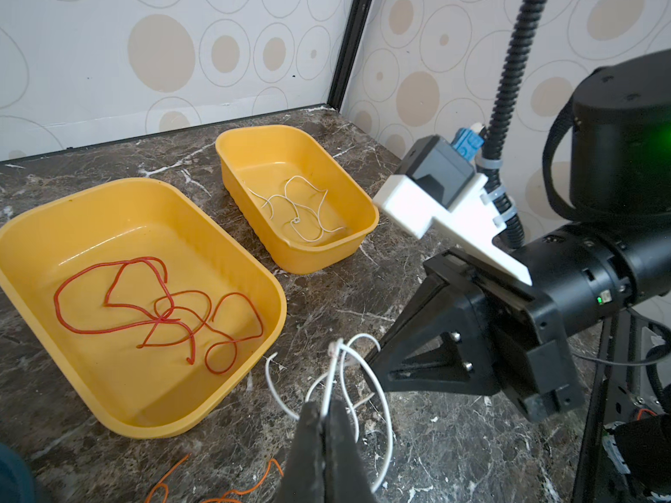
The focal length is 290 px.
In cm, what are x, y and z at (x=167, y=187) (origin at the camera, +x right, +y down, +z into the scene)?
(-19.1, -6.8, 32.0)

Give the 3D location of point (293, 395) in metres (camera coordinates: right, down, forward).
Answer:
(-0.043, 0.135, 0.289)

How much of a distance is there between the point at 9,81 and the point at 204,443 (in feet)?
1.56

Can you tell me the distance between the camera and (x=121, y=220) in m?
0.33

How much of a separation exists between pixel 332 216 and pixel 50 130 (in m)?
0.43

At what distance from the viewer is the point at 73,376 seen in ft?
0.62

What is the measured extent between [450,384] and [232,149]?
16.05 inches

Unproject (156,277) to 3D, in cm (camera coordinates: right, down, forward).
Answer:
(-20.1, 2.8, 31.5)

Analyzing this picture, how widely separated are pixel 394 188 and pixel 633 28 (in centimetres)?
55.5

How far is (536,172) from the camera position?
57.3 centimetres

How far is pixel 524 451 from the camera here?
32.6 cm

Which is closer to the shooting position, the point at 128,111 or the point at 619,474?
the point at 619,474

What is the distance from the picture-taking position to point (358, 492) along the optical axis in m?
0.06

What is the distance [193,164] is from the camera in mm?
456

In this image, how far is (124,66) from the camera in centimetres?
42.3

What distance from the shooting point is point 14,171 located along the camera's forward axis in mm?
350

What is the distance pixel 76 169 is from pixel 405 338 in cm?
47.2

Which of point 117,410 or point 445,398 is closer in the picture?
point 117,410

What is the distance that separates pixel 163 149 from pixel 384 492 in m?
0.52

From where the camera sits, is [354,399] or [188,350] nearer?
[188,350]

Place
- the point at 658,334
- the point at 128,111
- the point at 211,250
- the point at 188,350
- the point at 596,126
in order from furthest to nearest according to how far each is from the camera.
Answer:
the point at 658,334
the point at 128,111
the point at 211,250
the point at 188,350
the point at 596,126

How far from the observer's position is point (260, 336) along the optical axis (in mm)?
307

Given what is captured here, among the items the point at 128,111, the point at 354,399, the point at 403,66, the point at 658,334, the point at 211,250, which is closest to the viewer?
the point at 354,399
